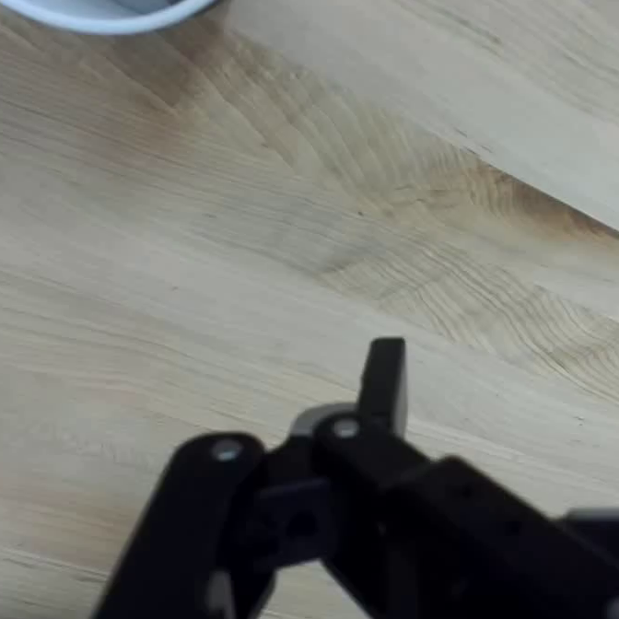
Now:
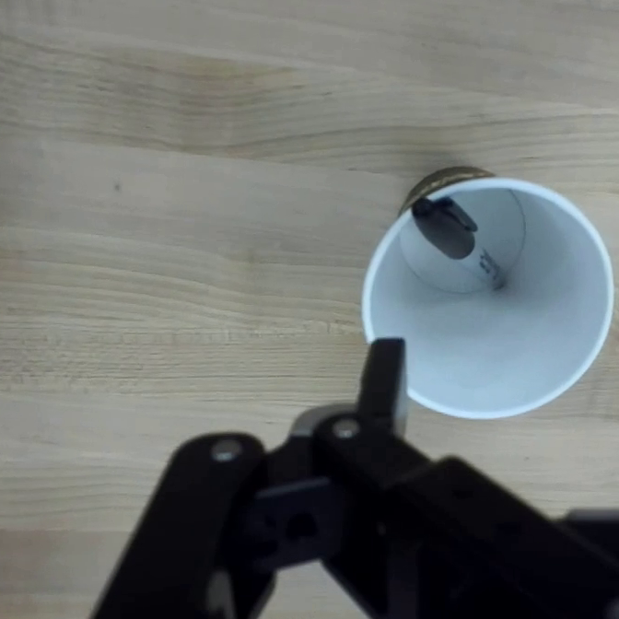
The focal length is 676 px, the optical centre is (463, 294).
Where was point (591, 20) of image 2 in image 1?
out of view
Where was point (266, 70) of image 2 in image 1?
out of view
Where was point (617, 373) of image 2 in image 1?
[318, 212]
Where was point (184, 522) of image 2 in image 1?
on the gripper
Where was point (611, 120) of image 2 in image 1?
out of view
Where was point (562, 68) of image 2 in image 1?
out of view
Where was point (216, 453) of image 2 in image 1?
on the gripper
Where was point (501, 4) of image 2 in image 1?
out of view
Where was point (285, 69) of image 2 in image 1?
out of view
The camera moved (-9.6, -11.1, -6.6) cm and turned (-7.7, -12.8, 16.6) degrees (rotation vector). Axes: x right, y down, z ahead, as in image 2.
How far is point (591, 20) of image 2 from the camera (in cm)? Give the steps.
Same point in image 1: out of view, so can't triangulate
Estimated depth ≈ 30.8 cm
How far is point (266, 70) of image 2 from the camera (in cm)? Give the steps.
Same point in image 1: out of view, so can't triangulate
Estimated depth ≈ 30.0 cm
